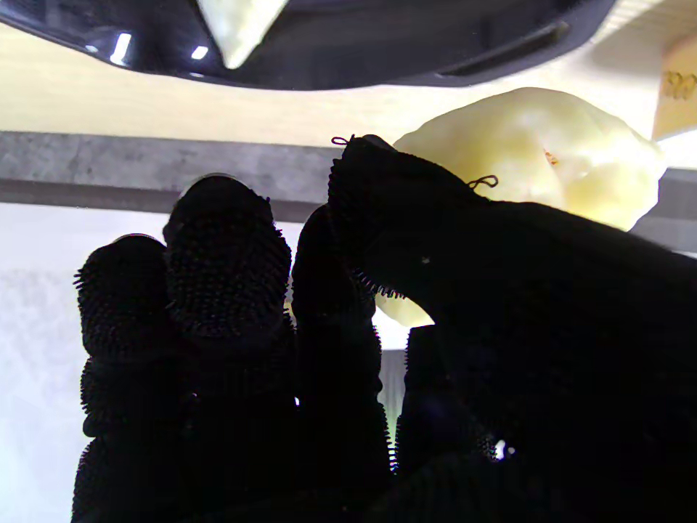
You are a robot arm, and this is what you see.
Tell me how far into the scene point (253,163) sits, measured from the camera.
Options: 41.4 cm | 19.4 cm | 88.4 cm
41.4 cm
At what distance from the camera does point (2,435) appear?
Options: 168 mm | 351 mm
351 mm
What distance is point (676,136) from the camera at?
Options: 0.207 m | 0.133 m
0.207 m
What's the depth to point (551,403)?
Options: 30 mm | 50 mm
50 mm
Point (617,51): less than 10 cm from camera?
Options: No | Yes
No
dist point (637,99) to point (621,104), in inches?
0.5 in.
